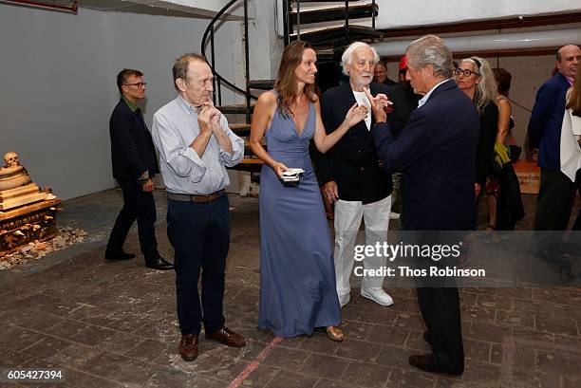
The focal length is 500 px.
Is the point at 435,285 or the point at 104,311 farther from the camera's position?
the point at 104,311

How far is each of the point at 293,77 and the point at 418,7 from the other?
415cm

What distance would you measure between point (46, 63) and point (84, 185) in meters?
1.96

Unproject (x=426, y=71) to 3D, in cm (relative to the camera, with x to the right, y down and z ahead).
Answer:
(68, -61, 253)

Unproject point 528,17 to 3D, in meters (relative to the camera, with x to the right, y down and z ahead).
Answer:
(2.93, -2.17, 6.20)

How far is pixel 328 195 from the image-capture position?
3436 mm

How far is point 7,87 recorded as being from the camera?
6777 mm

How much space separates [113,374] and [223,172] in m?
1.36

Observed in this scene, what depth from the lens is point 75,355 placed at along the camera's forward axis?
126 inches

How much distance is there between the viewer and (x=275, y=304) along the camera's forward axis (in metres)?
3.30

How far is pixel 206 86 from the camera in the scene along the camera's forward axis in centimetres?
283

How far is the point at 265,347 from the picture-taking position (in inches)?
127

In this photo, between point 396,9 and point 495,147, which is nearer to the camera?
point 495,147

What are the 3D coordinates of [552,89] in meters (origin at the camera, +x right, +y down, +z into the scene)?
(2.11, -0.84, 4.07)

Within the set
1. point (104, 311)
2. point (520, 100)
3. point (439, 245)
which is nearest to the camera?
point (439, 245)

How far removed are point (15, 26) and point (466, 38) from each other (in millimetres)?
6003

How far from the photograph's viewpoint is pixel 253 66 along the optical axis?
7.11m

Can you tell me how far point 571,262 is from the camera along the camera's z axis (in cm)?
434

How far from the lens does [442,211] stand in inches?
102

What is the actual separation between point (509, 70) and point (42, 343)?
298 inches

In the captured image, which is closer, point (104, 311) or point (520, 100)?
point (104, 311)

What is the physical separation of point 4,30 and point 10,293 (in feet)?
13.5

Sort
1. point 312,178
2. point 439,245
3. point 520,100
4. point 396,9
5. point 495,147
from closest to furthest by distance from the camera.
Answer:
point 439,245 → point 312,178 → point 495,147 → point 396,9 → point 520,100
